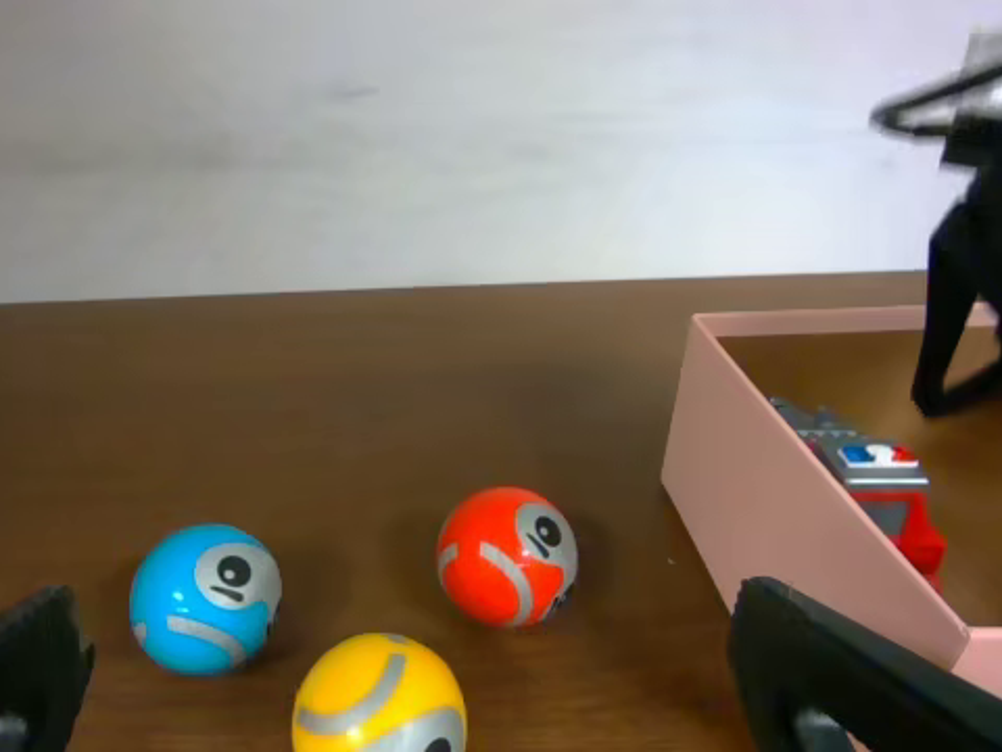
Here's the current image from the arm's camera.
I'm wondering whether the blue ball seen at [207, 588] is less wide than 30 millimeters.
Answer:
No
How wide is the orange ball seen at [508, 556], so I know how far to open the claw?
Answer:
Something like 57 millimeters.
